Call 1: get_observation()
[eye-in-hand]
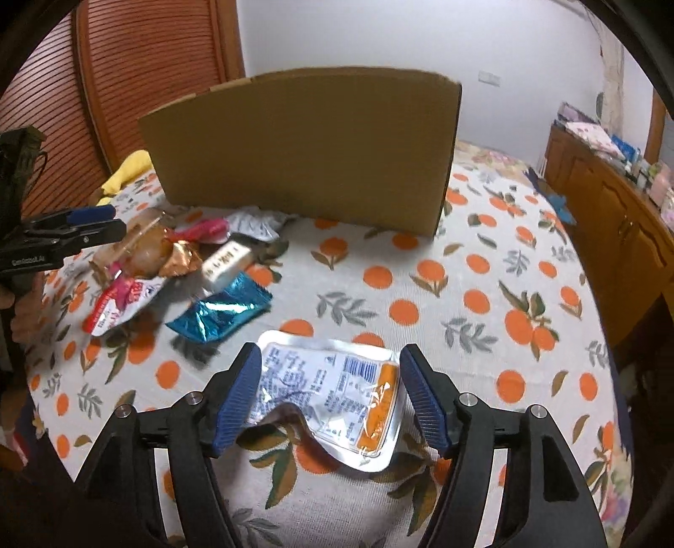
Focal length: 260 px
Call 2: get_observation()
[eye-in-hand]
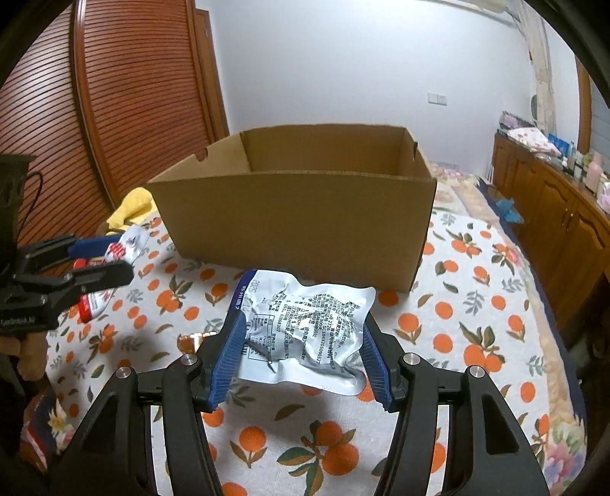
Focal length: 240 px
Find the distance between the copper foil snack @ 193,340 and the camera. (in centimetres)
20.2 centimeters.
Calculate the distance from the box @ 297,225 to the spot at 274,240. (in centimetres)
I'd say 3.4 centimeters.
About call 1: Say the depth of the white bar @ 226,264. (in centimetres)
It's roughly 17.1 centimeters from the lens.
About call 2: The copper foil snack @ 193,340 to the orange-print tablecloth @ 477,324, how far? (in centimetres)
It's about 28.0 centimeters.
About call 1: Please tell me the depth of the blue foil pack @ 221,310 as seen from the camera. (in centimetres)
About 14.6 centimeters from the camera.
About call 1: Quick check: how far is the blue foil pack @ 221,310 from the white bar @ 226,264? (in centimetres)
Approximately 4.0 centimeters.
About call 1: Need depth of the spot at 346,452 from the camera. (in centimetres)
9.1 centimeters, roughly.
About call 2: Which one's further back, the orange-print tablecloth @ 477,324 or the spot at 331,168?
The spot at 331,168, by depth.
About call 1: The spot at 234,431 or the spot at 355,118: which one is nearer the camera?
The spot at 234,431.
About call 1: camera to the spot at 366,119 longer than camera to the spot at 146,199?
No.
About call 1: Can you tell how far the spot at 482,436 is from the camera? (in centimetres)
5.5 centimeters from the camera.
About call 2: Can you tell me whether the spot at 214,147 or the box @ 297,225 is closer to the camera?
The closer one is the box @ 297,225.
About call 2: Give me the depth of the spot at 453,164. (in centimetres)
167.1 centimeters or so.
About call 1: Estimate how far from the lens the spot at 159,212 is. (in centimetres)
I'd say 26.5 centimeters.
